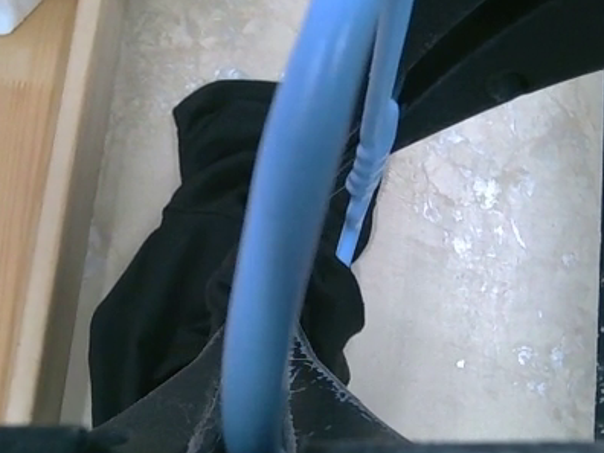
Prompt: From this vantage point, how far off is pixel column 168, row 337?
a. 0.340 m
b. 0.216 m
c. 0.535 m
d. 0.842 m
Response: a

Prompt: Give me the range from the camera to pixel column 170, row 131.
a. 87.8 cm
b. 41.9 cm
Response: b

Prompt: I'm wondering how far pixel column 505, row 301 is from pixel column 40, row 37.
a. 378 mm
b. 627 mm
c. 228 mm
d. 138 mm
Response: a

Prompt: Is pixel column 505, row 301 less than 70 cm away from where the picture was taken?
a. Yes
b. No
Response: a

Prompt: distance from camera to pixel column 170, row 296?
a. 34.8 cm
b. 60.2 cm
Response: a

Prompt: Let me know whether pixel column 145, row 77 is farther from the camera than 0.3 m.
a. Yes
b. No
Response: a

